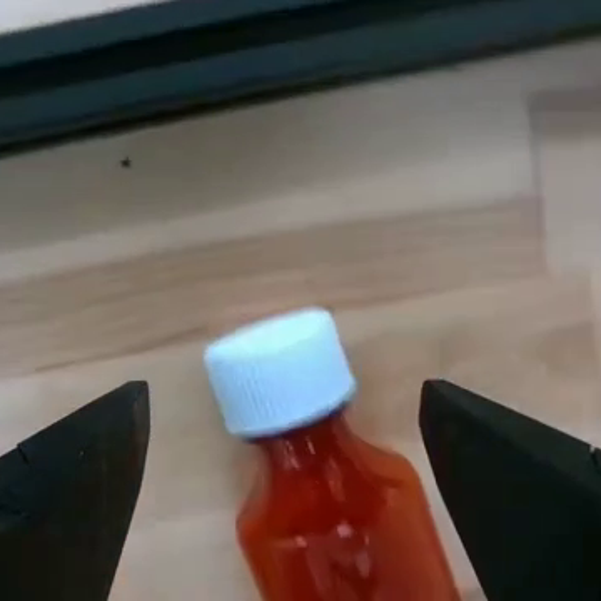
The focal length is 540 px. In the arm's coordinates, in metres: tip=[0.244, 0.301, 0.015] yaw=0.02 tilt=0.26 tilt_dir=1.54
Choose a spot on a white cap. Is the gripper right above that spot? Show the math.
White cap: pixel (281, 374)
Where the gripper would land: (286, 391)
Offset right in the picture ≈ -0.001 m
Offset up in the picture ≈ 0.004 m
Picture right, in the arm's axes = (cos(yaw), sin(yaw)) = (cos(0.02), sin(0.02)) = (1.000, 0.020)
Picture up, in the arm's axes = (-sin(yaw), cos(yaw)) = (-0.020, 1.000)
Move = offset right × picture right + offset up × picture up = -0.001 × (1.000, 0.020) + 0.004 × (-0.020, 1.000) = (-0.001, 0.004) m
New position = tip + move = (0.244, 0.301) + (-0.001, 0.004) = (0.243, 0.305) m
Distance to move = √((-0.001)² + 0.004²) = 0.004 m
Lined up (within 0.02 m)? 0.004 < 0.02, so yes
